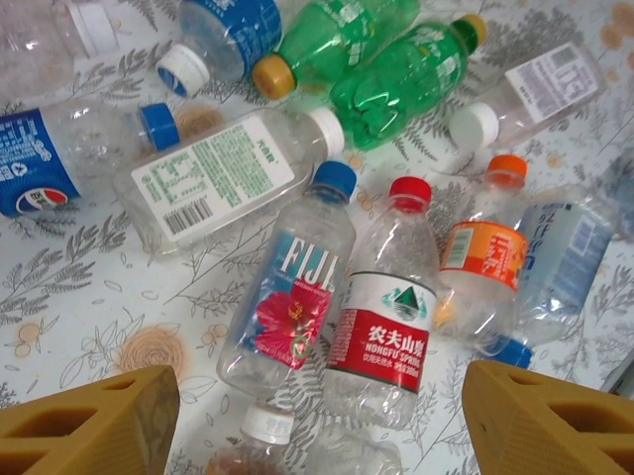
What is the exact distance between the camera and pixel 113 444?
6.7 centimetres

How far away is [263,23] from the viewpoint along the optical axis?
0.893ft

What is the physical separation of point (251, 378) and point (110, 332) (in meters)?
0.107

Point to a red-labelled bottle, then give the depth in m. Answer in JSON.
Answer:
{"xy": [386, 318], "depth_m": 0.239}

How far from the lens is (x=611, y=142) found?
40.7 centimetres

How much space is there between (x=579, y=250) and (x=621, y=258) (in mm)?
125

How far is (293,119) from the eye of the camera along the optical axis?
0.954 feet

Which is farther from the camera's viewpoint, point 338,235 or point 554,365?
point 554,365

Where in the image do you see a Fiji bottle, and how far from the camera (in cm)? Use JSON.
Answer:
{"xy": [293, 298], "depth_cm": 23.4}

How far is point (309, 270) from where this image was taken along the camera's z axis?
0.796 feet

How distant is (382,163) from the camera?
334mm

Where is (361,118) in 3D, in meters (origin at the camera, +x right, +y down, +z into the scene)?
(0.037, -0.090, 0.294)

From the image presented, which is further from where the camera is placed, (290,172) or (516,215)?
(516,215)

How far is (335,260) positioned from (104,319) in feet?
0.521

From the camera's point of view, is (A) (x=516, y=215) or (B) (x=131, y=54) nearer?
(B) (x=131, y=54)

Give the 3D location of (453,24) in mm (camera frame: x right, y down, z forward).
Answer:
(123, -186, 337)

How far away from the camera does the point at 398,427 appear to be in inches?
9.23

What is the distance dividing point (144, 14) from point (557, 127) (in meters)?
0.397

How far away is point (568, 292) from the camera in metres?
0.290
